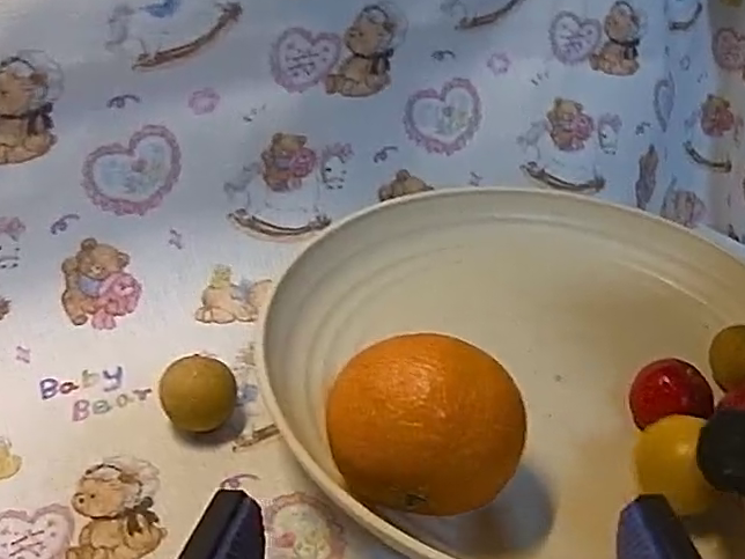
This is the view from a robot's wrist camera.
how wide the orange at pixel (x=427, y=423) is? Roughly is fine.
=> about 5 centimeters
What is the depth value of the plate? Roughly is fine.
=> about 27 centimeters
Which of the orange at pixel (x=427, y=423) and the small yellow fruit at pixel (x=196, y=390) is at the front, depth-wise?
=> the orange
